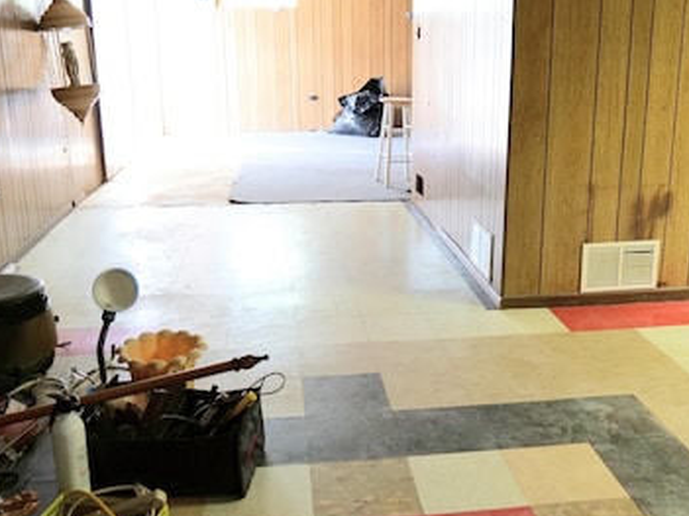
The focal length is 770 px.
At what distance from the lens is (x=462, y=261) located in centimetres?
461

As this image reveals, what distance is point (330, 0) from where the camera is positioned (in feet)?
34.2

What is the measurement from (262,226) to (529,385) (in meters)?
2.97

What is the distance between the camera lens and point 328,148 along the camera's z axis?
9076mm

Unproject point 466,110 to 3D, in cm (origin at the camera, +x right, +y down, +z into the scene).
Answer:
(74, -89, 457)

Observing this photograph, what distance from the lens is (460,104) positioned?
15.4 ft

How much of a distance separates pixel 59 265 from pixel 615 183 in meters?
3.28

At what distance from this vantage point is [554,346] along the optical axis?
3425 mm

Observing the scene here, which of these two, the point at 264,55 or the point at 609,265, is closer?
the point at 609,265

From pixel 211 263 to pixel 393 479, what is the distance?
2.58 m

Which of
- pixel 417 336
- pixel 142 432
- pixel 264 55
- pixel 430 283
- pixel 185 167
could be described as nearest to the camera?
pixel 142 432

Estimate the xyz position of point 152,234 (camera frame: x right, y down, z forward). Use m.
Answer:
(-1.33, -0.17, 5.44)

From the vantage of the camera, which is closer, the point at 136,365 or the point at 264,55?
the point at 136,365

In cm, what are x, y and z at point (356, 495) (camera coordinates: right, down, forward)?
(4, 72, 236)

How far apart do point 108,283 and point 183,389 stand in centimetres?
43

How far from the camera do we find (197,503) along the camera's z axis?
234 centimetres

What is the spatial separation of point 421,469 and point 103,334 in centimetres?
113

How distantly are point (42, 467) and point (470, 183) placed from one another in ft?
9.22

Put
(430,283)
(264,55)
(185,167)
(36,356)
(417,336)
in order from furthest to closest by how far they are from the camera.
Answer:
(264,55) > (185,167) > (430,283) > (417,336) > (36,356)

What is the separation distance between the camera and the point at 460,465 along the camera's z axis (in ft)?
8.17

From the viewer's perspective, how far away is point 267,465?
99.4 inches

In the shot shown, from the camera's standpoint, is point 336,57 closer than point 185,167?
No

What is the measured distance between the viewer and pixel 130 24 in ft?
29.0
